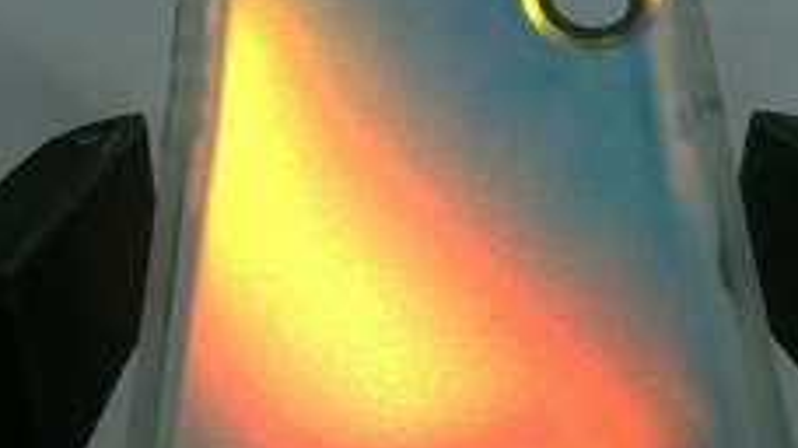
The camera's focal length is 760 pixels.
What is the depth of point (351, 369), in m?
0.080
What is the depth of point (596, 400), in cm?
7.9
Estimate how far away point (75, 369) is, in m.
0.075
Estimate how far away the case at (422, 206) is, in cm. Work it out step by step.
Real size ≈ 6.7 cm
Endpoints: (159, 206), (740, 206)
Size in the image = 740 - 159 = 581 px
Depth = focal length * real size / size in the image = 760 * 6.7 / 581 = 8.8 cm
